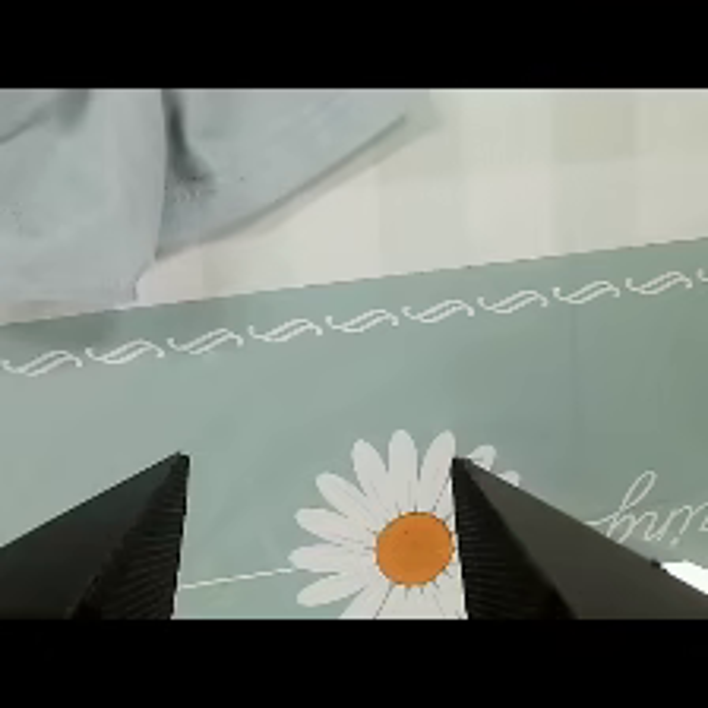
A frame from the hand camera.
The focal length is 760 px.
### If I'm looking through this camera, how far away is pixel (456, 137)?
12.9 in from the camera.

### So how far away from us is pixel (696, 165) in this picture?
Its depth is about 13.5 in.

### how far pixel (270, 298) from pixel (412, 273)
About 2.5 in, straight-line.

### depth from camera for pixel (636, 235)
Depth: 13.6 in.

